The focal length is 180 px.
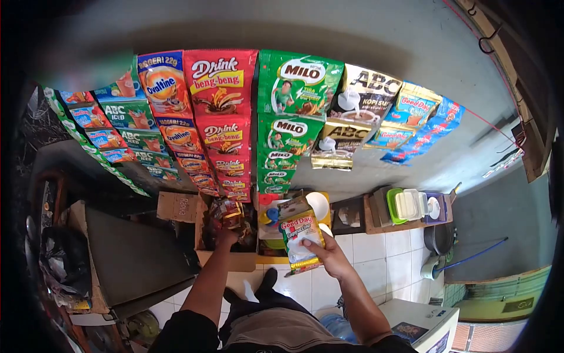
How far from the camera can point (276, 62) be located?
0.544ft

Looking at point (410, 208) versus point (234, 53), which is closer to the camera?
point (234, 53)

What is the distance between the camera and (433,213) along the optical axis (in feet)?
3.841

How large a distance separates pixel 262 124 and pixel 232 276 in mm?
1480

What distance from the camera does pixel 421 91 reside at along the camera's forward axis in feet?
0.588

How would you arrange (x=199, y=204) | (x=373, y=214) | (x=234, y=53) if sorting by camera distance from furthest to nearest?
(x=373, y=214)
(x=199, y=204)
(x=234, y=53)

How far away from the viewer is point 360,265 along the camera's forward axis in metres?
1.482

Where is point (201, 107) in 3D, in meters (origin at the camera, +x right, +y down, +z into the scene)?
(-0.117, -0.102, 0.213)

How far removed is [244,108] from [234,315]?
0.876 meters

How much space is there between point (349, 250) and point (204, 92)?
5.490 ft

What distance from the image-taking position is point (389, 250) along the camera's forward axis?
153.7cm

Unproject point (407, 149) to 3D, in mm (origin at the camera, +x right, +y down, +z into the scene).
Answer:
(258, -70, 320)

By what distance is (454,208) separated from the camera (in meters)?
1.478

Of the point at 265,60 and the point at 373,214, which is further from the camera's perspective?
the point at 373,214

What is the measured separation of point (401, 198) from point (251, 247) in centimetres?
83.4

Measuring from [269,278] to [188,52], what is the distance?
1.468 m

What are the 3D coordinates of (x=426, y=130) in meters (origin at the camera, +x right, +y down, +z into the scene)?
(0.259, -0.096, 0.251)

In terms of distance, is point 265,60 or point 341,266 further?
point 341,266

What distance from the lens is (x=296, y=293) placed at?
4.418 feet

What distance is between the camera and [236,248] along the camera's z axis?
0.698m

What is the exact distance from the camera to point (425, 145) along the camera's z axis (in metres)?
0.296

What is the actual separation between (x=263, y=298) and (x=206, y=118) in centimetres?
121.9

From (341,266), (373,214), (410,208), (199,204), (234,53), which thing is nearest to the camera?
(234,53)
